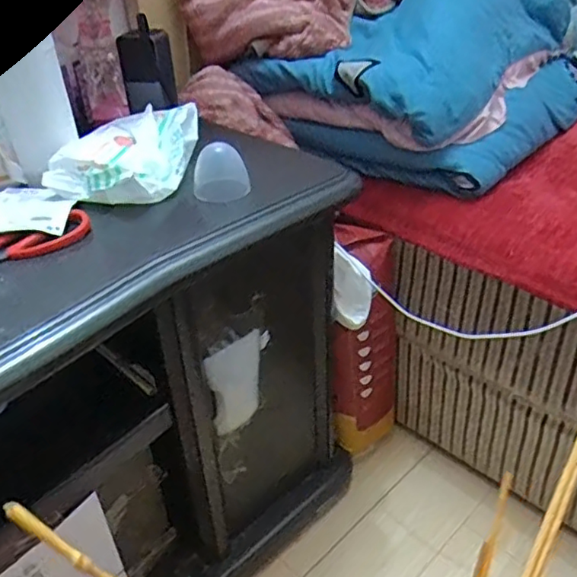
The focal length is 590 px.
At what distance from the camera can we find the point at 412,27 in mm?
899

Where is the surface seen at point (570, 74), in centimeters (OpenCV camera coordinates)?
(53.5, -40.7, 112.1)

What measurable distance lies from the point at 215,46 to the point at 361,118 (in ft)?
0.990

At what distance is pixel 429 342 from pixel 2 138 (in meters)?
0.632

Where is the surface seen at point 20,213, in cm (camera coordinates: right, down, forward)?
(-25.9, -7.2, 57.1)

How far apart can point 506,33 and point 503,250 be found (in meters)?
0.417

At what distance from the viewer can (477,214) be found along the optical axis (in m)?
0.813

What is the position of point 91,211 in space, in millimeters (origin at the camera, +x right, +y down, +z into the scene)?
(-198, -78, 595)

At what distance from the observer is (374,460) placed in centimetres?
98.5

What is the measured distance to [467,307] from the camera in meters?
0.819

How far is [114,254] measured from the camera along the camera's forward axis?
22.79 inches

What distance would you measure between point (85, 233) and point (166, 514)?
426mm

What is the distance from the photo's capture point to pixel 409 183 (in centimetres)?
86.8

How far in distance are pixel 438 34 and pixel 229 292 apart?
476 millimetres

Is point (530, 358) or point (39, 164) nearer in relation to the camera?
point (39, 164)

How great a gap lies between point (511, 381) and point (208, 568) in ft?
1.587

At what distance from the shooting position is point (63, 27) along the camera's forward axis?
826 mm

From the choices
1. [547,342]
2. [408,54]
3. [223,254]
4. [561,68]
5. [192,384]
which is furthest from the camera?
[561,68]

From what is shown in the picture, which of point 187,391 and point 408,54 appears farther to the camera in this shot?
point 408,54

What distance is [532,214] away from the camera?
0.796m

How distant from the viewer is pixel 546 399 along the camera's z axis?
0.790m

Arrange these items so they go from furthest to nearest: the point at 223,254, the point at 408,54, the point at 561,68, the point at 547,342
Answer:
the point at 561,68
the point at 408,54
the point at 547,342
the point at 223,254
